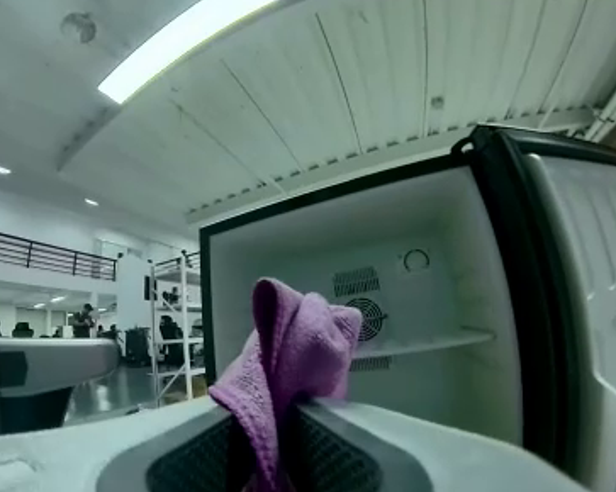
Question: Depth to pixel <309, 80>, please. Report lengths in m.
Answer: about 1.88 m

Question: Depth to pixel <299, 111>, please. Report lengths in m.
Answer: about 2.18 m

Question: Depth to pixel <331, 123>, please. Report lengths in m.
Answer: about 2.40 m

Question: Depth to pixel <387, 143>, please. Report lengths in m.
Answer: about 2.81 m

